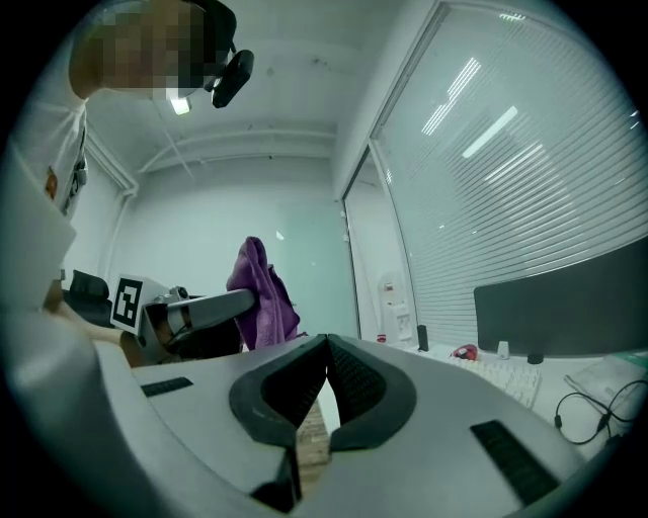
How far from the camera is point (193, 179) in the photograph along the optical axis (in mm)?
1833

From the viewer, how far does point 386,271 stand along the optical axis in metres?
2.029

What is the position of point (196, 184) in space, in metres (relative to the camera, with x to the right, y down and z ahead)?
(-2.025, -1.160, 1.821)

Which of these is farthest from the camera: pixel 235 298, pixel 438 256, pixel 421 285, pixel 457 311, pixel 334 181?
pixel 334 181

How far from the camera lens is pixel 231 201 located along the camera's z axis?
1.836m

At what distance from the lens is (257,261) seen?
166mm

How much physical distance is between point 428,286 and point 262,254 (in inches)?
32.24

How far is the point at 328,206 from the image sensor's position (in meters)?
1.998

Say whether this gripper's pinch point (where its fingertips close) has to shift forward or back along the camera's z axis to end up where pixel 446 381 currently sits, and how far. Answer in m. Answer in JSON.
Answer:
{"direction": "back", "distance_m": 0.064}

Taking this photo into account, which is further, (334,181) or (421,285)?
(334,181)

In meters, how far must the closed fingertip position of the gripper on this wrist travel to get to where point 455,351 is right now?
0.622

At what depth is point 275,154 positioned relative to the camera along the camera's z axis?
2.128 metres

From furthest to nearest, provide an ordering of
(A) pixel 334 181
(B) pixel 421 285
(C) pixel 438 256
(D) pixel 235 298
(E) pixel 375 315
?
(A) pixel 334 181 > (E) pixel 375 315 > (B) pixel 421 285 > (C) pixel 438 256 > (D) pixel 235 298

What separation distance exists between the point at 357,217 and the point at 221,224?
182.2 centimetres

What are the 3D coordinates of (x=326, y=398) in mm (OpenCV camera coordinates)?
(-1, 390, 340)

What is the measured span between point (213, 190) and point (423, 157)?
2.536m

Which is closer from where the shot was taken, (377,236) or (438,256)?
(438,256)

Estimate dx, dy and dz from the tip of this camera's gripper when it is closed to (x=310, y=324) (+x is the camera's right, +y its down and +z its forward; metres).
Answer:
(-0.172, 0.656, 1.468)

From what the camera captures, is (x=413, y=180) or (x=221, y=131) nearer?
(x=413, y=180)

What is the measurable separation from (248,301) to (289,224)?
5.954 feet

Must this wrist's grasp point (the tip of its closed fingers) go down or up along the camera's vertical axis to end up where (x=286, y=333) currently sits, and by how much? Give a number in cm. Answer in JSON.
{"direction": "down", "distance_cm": 4.0}

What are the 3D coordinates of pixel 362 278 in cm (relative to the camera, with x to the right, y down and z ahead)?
(49.2, 27.2, 204.2)

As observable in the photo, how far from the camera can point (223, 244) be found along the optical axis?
5.487 ft

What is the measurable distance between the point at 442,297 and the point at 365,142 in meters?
1.437

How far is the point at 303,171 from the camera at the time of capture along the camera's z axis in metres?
2.166

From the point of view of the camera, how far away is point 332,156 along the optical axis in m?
2.263

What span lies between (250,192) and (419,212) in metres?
2.079
